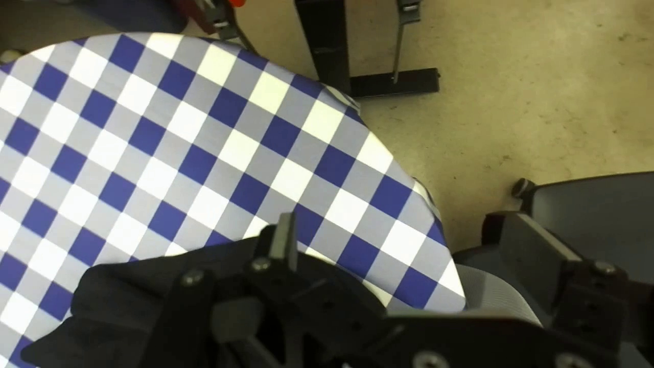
**does the camera sit more than 1.2 m from the spot at pixel (321,267)**
No.

**Is it the spot at pixel (434,47) or the spot at pixel (285,101) that's farther from the camera?**
I'd go with the spot at pixel (434,47).

**The spot at pixel (434,47) and the spot at pixel (18,98): distance?**
I get 1.111 m.

**How far from the camera would you say the spot at pixel (198,253) is?**
The spot at pixel (198,253) sits about 0.496 m away.

